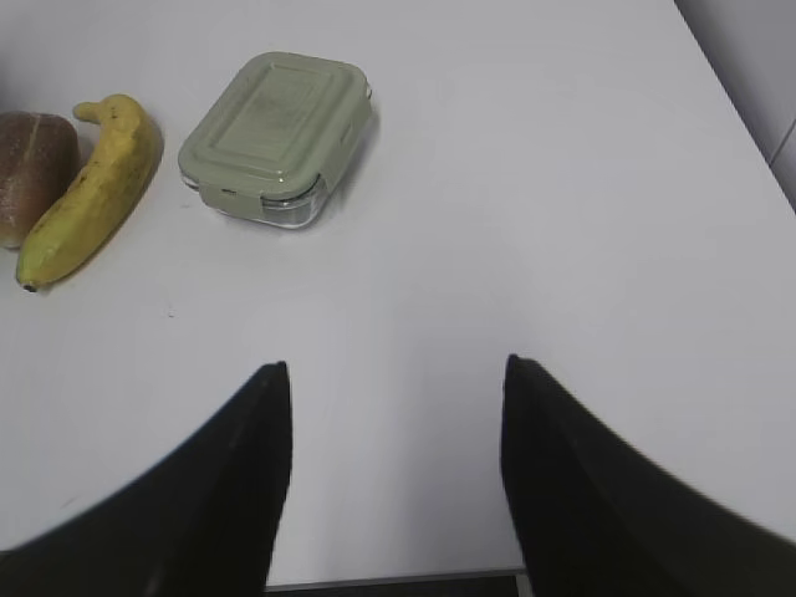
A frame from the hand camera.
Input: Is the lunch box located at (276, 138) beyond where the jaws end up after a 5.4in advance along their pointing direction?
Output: Yep
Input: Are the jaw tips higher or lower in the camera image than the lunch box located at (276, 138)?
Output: Lower
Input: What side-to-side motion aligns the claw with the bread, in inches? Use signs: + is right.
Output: -9.7
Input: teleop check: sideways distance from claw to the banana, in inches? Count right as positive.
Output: -8.1
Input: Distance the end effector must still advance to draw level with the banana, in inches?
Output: 12.7
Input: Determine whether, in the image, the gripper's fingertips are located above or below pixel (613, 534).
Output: Above
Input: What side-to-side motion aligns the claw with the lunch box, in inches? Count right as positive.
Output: -2.9
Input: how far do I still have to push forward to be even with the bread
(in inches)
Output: 12.7
